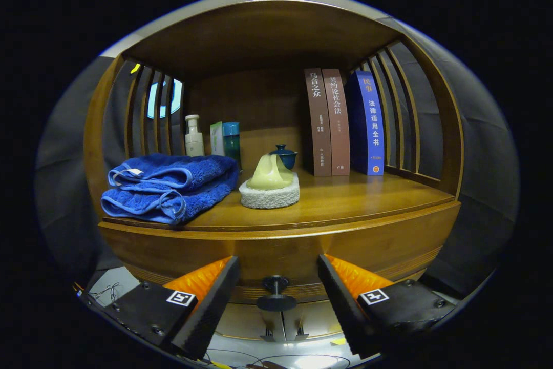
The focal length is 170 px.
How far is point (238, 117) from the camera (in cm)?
43.3
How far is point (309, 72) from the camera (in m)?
0.249
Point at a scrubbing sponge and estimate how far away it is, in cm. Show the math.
Pixel: (258, 199)
Edges: (241, 198), (299, 188)
Apparent size = sqrt((299 - 241)^2 + (198 - 188)^2) = 59 px
True size ≈ 6.7 cm
Distance = focal length * true size / apparent size = 170 * 6.7 / 59 = 19.3 cm
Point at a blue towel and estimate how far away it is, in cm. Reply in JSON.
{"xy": [178, 185], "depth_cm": 15.9}
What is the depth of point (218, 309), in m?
0.070
